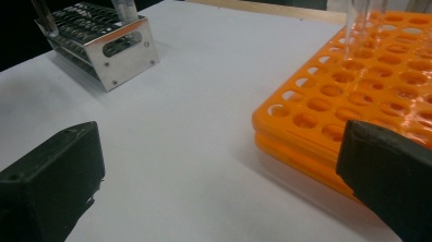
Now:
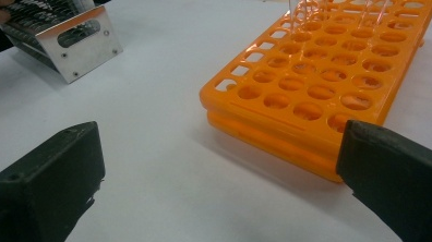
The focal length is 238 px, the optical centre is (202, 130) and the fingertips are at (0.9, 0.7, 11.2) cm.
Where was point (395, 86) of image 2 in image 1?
out of view
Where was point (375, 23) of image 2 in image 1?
out of view
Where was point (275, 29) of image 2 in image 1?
[324, 54]
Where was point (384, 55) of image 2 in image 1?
out of view
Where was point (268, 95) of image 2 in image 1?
[326, 125]
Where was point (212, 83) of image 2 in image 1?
[264, 106]
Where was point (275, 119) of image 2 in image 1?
[327, 148]
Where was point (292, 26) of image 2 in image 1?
[343, 52]
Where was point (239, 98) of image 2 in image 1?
[295, 126]
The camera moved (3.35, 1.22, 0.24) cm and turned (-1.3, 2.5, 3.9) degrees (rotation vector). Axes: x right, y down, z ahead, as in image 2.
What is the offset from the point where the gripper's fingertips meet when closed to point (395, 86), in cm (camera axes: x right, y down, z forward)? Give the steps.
Match in image 1: out of view, so can't triangulate
Estimated depth ≈ 15.8 cm
Right of the camera ≈ 13.0 cm
Down from the camera ≈ -3.0 cm
From the fingertips = (right, down, depth) - fingertips = (13.0, -3.0, 15.8) - (0.9, 0.7, 11.2) = (12.1, -3.7, 4.6) cm
Between the fingers? no
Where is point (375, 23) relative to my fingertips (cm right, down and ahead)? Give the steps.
Match in image 1: out of view, so can't triangulate
Estimated depth ≈ 21.3 cm
Right of the camera ≈ 15.7 cm
Down from the camera ≈ -9.7 cm
From the fingertips = (right, down, depth) - fingertips = (15.7, -9.7, 21.3) - (0.9, 0.7, 11.2) = (14.8, -10.4, 10.1) cm
Between the fingers? no
